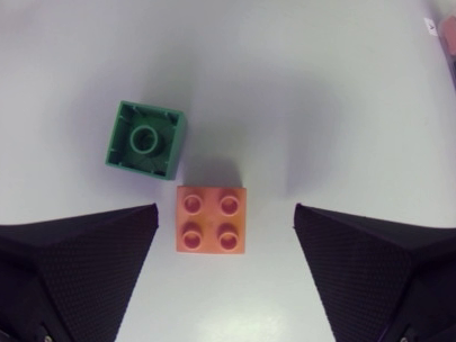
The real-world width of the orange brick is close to 1.2 inches.
